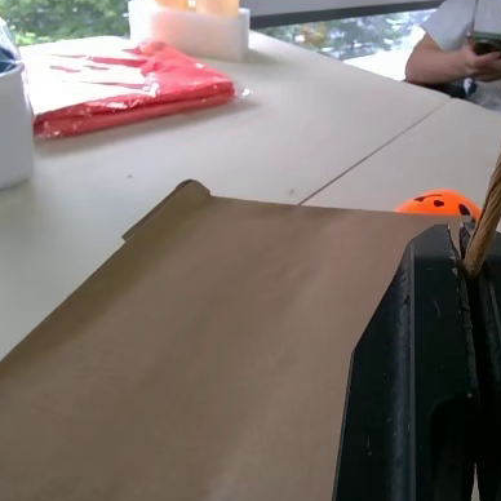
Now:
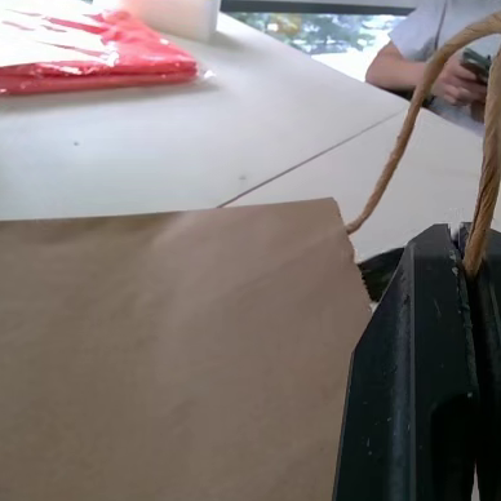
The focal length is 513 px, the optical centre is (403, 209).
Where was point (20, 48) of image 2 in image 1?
[68, 90]
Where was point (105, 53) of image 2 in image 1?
[146, 85]
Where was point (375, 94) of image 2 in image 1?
[412, 92]
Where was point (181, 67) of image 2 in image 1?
[219, 89]
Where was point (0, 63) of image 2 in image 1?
[52, 108]
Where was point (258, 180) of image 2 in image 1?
[307, 192]
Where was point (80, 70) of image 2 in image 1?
[125, 104]
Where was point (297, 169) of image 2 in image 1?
[343, 177]
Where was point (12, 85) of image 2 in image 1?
[65, 127]
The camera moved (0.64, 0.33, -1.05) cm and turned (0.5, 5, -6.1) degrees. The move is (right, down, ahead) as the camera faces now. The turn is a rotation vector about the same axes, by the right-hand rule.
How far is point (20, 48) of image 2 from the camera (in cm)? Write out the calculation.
In image 1: (68, 90)
Lens distortion: too large to triangulate
Estimated depth ≈ 46.8 cm
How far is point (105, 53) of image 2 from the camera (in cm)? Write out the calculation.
In image 1: (146, 85)
Lens distortion: too large to triangulate
Estimated depth ≈ 52.1 cm
